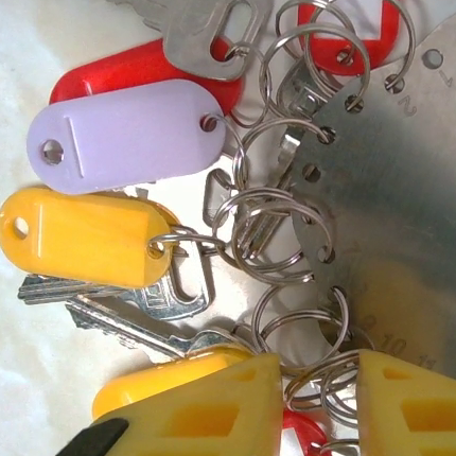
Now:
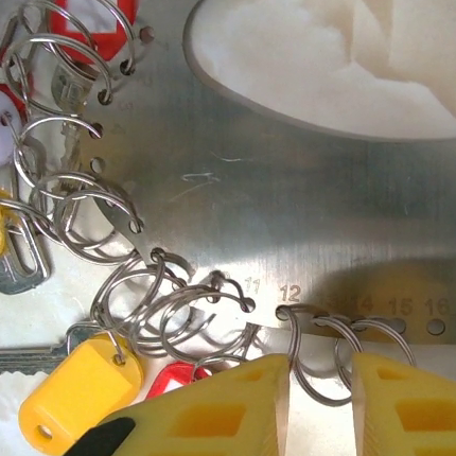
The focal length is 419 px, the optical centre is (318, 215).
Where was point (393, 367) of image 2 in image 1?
on the gripper
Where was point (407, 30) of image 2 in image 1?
out of view
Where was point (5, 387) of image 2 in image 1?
hidden
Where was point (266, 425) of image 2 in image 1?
on the gripper
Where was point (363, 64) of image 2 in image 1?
out of view
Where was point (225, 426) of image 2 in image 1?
on the gripper
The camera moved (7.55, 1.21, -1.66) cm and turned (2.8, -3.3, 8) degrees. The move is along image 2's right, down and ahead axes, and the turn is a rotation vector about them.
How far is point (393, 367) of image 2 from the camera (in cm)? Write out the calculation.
Same point in image 1: it moves with the camera, so can't triangulate
Depth by eye ≈ 8.2 cm
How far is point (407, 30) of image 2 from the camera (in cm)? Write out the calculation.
Same point in image 1: out of view, so can't triangulate
Depth by eye ≈ 10.0 cm
